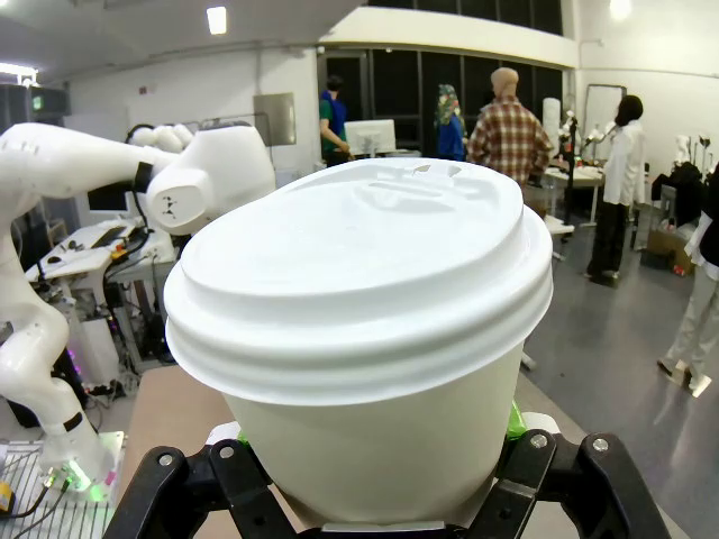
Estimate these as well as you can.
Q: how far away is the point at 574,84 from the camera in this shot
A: approx. 249.3 inches
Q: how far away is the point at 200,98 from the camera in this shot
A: approx. 212.9 inches
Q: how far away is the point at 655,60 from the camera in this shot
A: approx. 170.8 inches
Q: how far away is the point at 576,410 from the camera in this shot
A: approx. 76.5 inches
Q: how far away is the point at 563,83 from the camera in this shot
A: approx. 256.7 inches
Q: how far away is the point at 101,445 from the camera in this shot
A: approx. 30.6 inches
